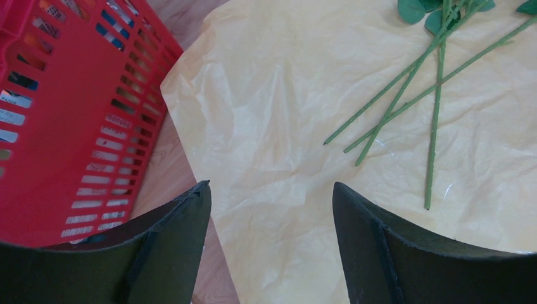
> To nudge the stem near (500, 42) with the gripper, which way should the gripper head, left or right, from the camera's view?
Options: right | left
right
> Sliding the red basket near (92, 50) straight sideways out of the frame, which way is the longer trip, right or left?
Options: right | left
right
> If the red basket near (92, 50) is the target, which direction of camera turn would correct the aim, right or left?
Options: left | right
left
